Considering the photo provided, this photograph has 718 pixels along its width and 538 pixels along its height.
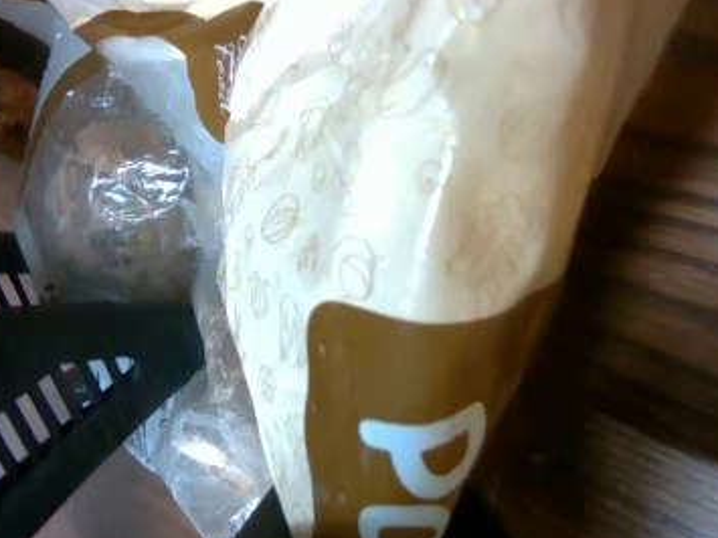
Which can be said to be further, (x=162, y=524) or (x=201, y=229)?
(x=162, y=524)

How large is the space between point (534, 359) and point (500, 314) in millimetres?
51

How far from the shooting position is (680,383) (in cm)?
9.1

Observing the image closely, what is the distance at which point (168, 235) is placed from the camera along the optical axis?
0.432 ft

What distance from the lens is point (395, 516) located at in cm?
6.6

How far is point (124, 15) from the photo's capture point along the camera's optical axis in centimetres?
12.6

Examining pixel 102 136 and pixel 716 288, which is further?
pixel 102 136

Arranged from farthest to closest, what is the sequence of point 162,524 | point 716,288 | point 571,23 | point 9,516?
point 162,524 → point 9,516 → point 716,288 → point 571,23

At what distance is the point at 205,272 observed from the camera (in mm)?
133

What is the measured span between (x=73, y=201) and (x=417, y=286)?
4.10 inches

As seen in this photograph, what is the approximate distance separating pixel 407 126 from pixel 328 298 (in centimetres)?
1.8

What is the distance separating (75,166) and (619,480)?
11.9cm

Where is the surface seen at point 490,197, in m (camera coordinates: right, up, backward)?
(0.012, 0.007, -0.060)

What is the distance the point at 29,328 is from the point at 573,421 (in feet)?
0.325

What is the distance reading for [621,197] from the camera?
9.0cm

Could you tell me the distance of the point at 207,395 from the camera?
0.462 ft

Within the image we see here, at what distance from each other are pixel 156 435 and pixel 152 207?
0.177 ft

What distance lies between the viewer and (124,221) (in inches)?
5.30

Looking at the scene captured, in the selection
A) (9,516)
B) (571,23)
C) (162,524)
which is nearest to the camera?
(571,23)

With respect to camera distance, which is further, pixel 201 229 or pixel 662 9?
pixel 201 229

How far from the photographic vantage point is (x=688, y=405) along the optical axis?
0.298 feet

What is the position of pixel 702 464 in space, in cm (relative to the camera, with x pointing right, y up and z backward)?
(4.9, -2.8, -9.1)

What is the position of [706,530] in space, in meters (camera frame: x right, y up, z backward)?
(0.051, -0.039, -0.094)
